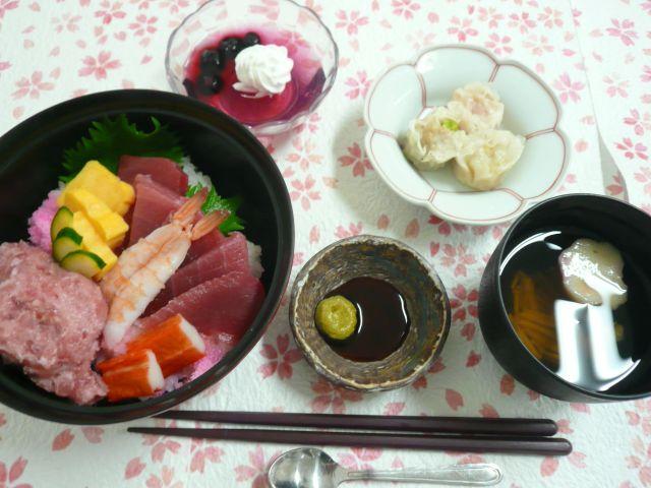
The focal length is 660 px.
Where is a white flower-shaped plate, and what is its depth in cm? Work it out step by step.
Pixel: (437, 89)
Edges: (366, 98), (566, 169)
Apparent span = √((566 − 366)² + (169 − 98)²) = 212 px
Actual span ≈ 12.1 cm
Depth = focal length × actual span ÷ apparent span = 660 × 12.1 ÷ 212 = 37.7 cm
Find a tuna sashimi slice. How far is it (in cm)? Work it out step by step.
Pixel: (216, 305)
Edges: (137, 323), (263, 295)
Apparent span = √((263 − 137)² + (323 − 295)²) = 129 px
Actual span ≈ 6.2 cm
Depth = focal length × actual span ÷ apparent span = 660 × 6.2 ÷ 129 = 31.7 cm
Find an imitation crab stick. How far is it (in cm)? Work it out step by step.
Pixel: (171, 344)
Edges: (130, 342), (204, 347)
Apparent span = √((204 − 130)² + (347 − 342)²) = 74 px
Actual span ≈ 3.4 cm
Depth = focal length × actual span ÷ apparent span = 660 × 3.4 ÷ 74 = 30.3 cm
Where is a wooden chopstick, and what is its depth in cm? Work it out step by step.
Pixel: (374, 439)
Edges: (130, 430), (570, 448)
Apparent span = √((570 − 130)² + (448 − 430)²) = 440 px
Actual span ≈ 21.0 cm
Depth = focal length × actual span ÷ apparent span = 660 × 21.0 ÷ 440 = 31.5 cm
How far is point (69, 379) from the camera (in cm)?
28.7
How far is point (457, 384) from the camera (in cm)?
33.1
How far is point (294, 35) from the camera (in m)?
0.407
